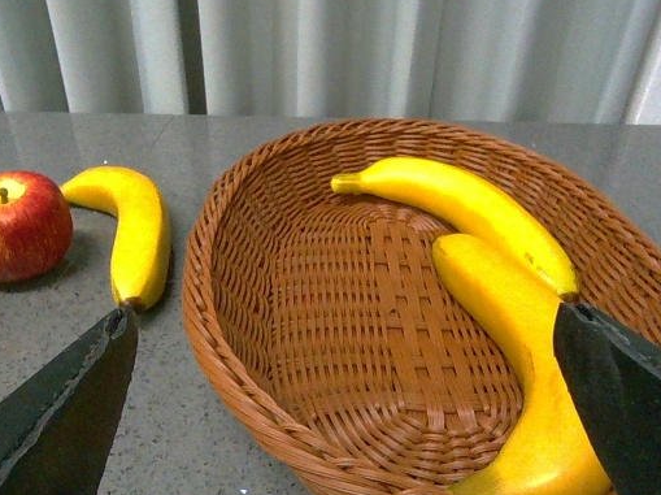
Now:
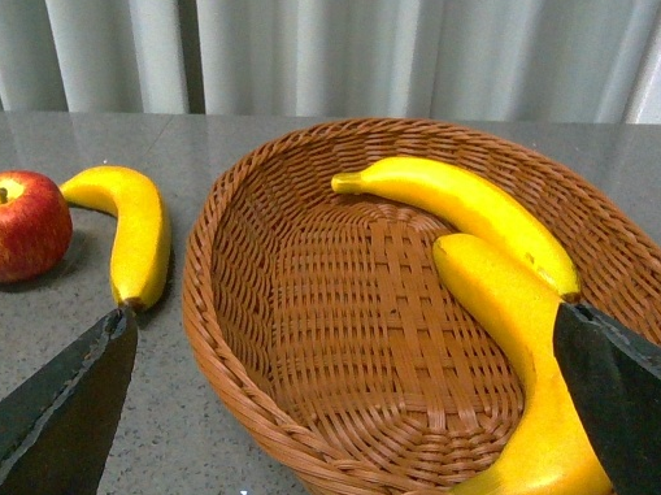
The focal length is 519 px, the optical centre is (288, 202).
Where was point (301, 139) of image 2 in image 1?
[301, 140]
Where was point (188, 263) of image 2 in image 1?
[189, 262]
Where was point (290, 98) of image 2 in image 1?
[290, 98]
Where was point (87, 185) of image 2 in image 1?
[88, 185]
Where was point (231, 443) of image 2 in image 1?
[231, 442]
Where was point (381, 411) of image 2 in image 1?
[380, 410]
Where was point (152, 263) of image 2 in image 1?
[152, 263]
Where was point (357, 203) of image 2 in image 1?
[357, 203]
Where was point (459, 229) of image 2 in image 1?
[458, 229]
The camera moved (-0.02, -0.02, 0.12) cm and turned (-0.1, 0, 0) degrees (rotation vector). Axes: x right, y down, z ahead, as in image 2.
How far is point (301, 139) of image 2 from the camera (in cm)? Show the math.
Same point in image 1: (301, 140)
Lens distortion: small
With the camera's turn undone = (301, 140) rotated by (0.1, 0, 0) degrees = (301, 139)
Disparity in x = 301 − 301 = 0 px, too small to triangulate
Estimated depth ≈ 40.7 cm
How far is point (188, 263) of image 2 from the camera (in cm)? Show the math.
Same point in image 1: (189, 262)
Lens distortion: small
With the camera's turn undone = (189, 262) rotated by (0.1, 0, 0) degrees = (189, 261)
Disparity in y = 261 − 263 = -2 px, too small to triangulate
Estimated depth ≈ 27.0 cm
